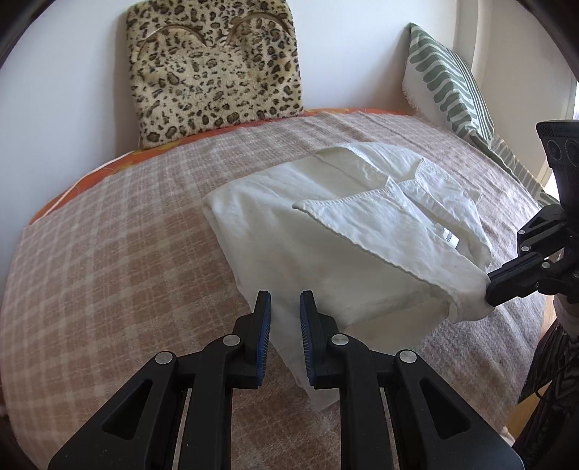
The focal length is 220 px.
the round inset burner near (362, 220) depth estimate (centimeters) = Not in the image
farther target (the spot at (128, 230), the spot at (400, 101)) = spot at (400, 101)
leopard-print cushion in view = Yes
